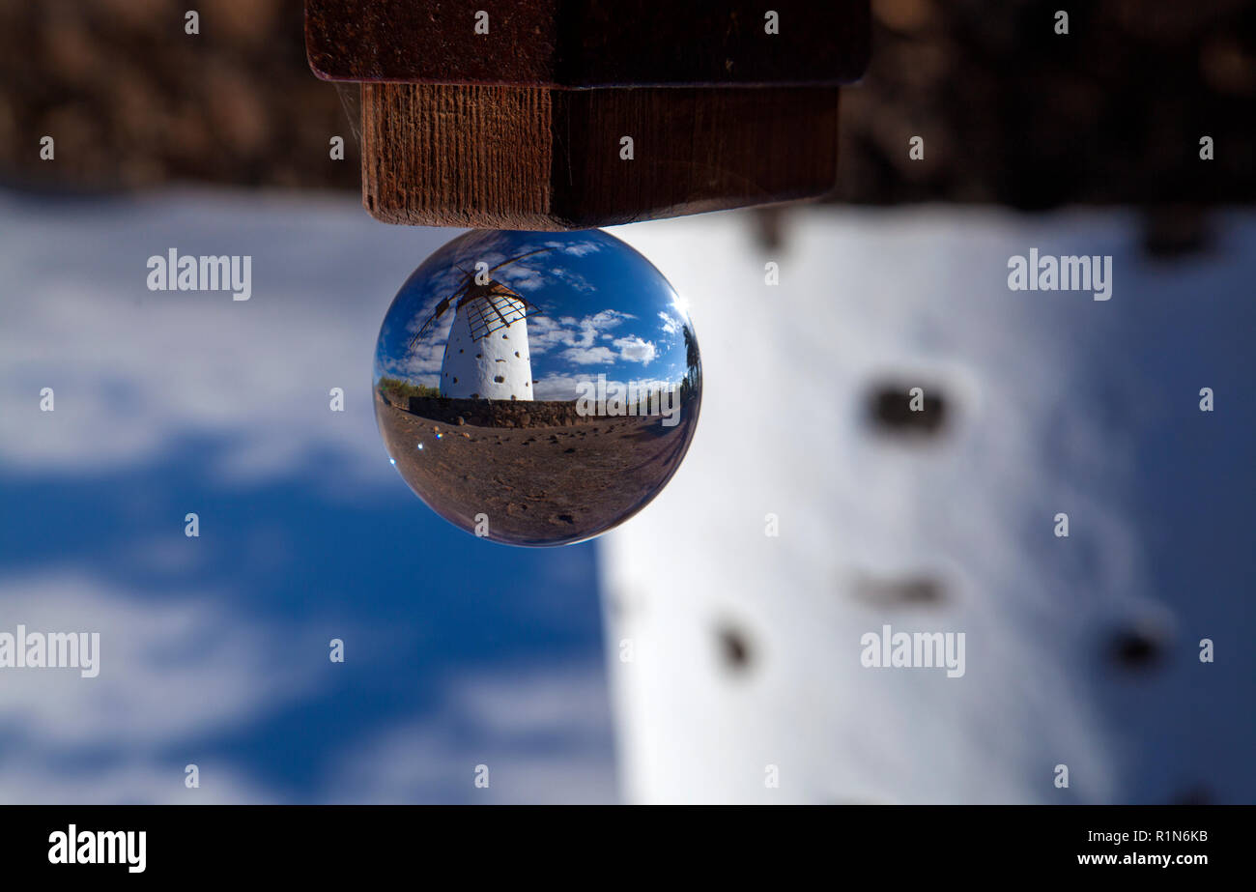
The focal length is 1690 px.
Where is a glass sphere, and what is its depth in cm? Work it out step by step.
Pixel: (538, 384)
Opposite edges: (375, 386), (701, 384)
Size in the image = sqrt((701 - 375)^2 + (386 - 384)^2) = 326 px
Actual size ≈ 8.0 cm
Depth = focal length * actual size / size in the image = 1690 * 8.0 / 326 = 41.5 cm
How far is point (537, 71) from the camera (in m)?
0.382
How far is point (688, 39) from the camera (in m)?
0.408
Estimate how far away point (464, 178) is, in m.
0.408
